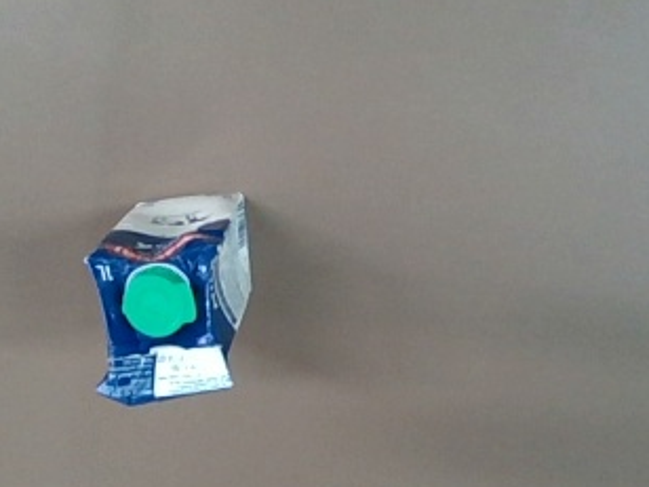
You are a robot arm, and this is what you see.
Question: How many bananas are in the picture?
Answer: There are no bananas in the picture.

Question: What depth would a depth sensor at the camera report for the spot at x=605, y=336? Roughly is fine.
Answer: 59 centimeters

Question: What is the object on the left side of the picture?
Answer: It is a blue and white drink carton.

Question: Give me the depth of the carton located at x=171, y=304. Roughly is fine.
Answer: 37 centimeters

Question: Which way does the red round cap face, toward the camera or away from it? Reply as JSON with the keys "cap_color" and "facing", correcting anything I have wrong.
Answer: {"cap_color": "green, not red", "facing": "toward the camera"}

